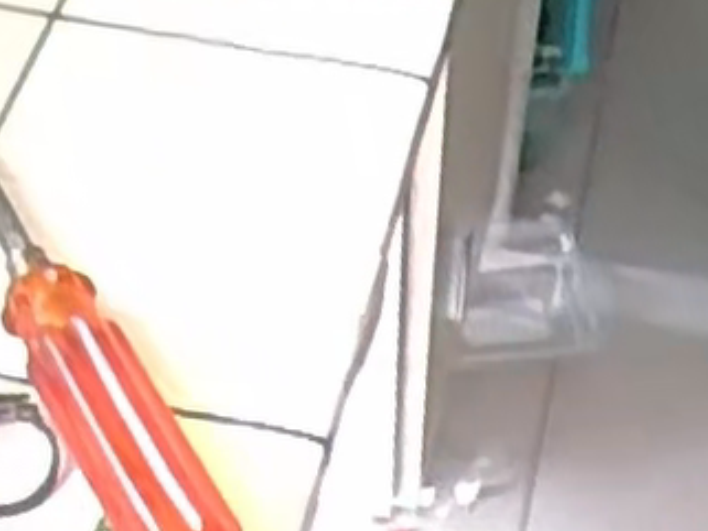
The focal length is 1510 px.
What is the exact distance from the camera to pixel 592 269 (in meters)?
1.223

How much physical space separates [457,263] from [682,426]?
440mm

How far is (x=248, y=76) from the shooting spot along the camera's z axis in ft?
1.333

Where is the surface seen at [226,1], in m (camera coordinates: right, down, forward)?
(-0.035, -0.072, 0.412)

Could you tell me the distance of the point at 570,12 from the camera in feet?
3.933

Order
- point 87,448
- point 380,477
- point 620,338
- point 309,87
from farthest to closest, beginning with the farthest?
point 620,338 > point 380,477 > point 309,87 > point 87,448

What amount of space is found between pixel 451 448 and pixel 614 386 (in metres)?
0.147

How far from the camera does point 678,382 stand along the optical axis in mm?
1194

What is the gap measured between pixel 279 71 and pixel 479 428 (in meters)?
0.771

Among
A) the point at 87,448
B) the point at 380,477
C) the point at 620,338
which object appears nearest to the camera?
the point at 87,448

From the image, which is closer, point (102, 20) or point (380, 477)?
point (102, 20)

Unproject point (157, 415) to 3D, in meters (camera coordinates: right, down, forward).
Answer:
(-0.041, 0.031, 0.315)

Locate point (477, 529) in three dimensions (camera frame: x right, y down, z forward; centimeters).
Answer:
(9.2, 19.6, 112.7)

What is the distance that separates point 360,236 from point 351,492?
2.232ft

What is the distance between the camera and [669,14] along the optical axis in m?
1.530

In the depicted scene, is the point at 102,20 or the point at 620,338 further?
the point at 620,338

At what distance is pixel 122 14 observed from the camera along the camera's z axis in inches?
16.12

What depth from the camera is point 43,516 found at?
320 millimetres

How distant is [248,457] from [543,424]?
2.799ft

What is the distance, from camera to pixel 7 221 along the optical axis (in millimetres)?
353

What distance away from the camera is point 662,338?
3.972ft

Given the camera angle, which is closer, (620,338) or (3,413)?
(3,413)

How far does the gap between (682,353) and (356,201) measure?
830 mm
